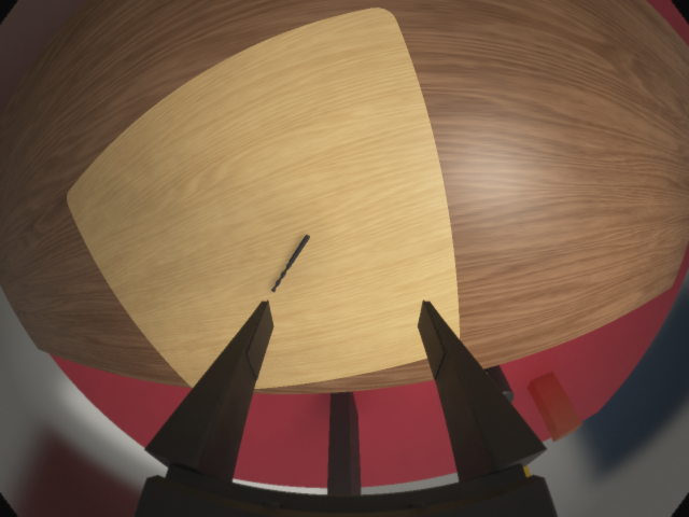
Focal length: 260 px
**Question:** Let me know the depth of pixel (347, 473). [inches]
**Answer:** Close to 34.1 inches.

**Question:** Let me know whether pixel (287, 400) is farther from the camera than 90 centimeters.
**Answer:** yes

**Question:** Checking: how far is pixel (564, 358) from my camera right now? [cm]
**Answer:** 148.8 centimeters from the camera.

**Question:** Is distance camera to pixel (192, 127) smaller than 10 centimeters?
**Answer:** no

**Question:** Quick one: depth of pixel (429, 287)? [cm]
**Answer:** Looks like 22.0 centimeters.

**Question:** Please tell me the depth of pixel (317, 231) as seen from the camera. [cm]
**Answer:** Pixel (317, 231) sits about 19.5 centimeters away.

